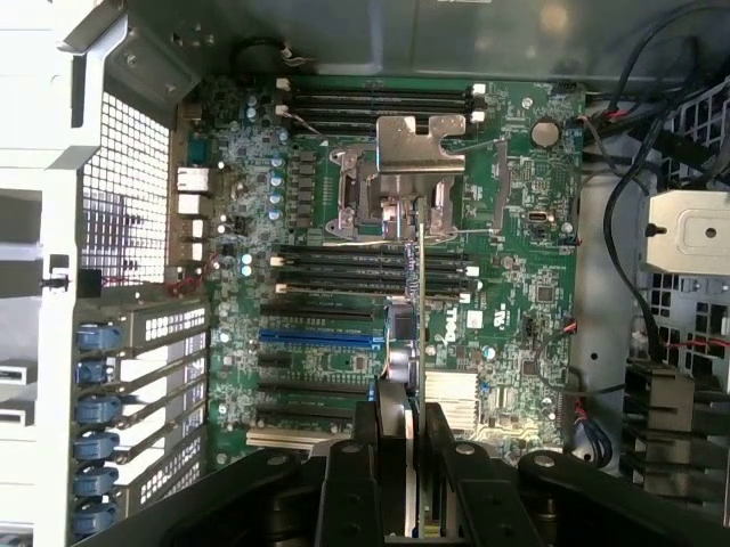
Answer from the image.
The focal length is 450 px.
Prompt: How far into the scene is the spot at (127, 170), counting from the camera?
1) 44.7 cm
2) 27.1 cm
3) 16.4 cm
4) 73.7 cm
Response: 2

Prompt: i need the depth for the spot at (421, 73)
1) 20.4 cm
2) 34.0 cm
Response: 2

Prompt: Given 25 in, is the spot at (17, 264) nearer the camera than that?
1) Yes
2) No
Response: 1

